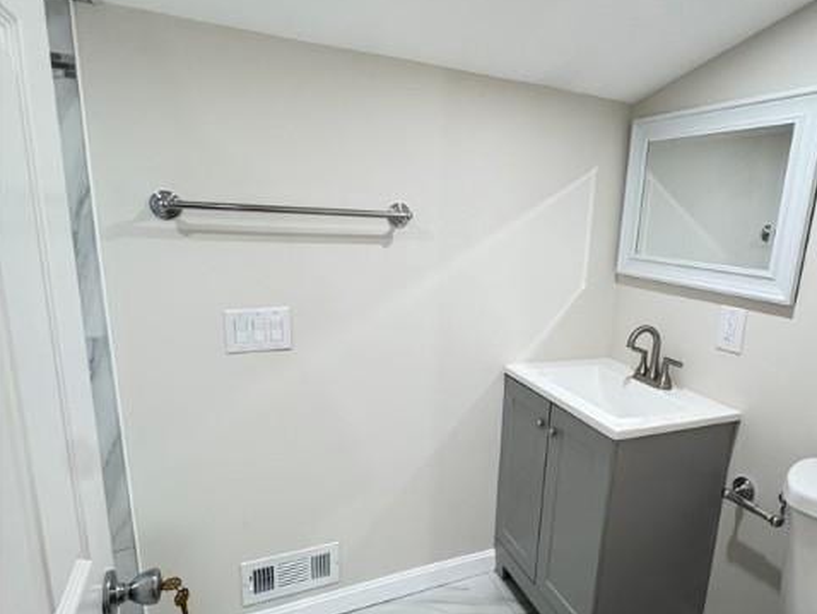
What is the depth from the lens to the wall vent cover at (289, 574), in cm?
185.2
